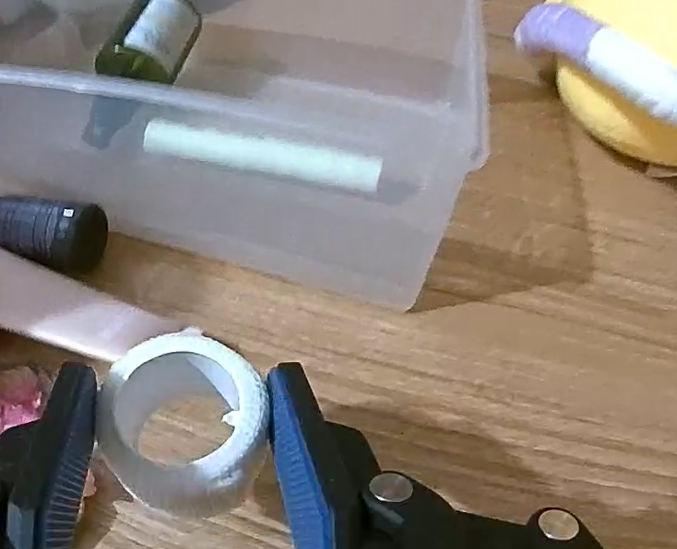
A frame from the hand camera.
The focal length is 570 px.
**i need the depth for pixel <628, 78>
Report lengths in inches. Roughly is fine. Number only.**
9

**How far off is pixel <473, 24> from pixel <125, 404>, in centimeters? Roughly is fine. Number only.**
20

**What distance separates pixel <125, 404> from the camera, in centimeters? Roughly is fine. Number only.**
12

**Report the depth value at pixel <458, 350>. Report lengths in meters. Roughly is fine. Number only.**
0.20

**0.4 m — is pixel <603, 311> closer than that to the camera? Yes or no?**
yes

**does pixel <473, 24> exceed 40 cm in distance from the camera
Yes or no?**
no

